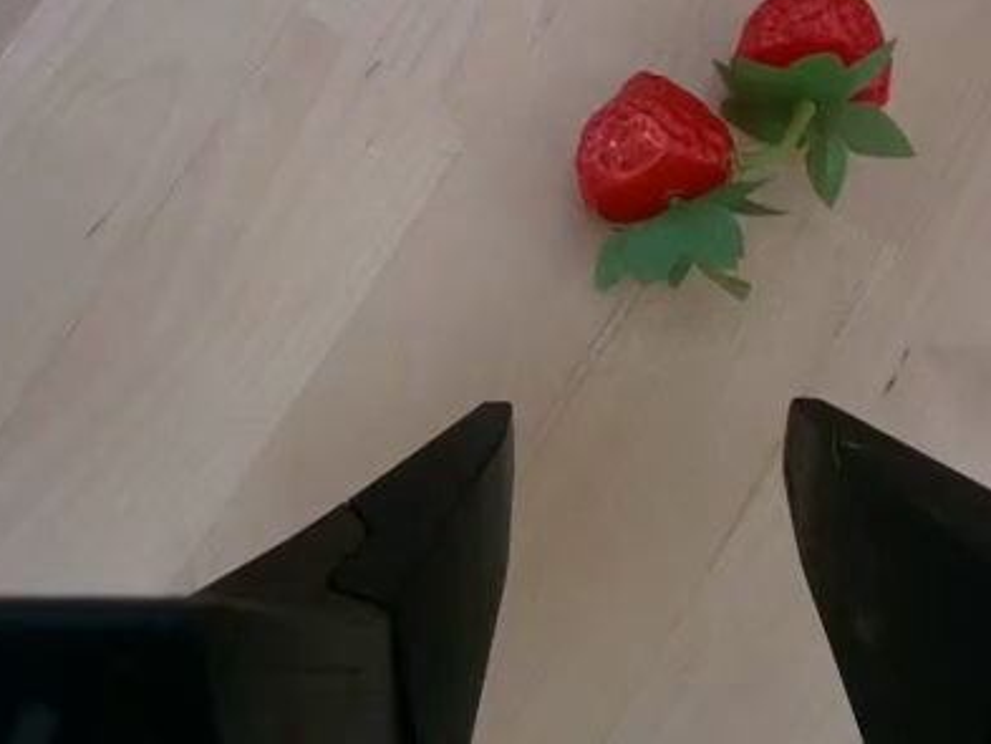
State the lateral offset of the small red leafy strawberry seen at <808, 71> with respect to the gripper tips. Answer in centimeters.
right by 3.8 cm
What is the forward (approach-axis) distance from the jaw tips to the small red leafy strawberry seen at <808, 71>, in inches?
2.5 in
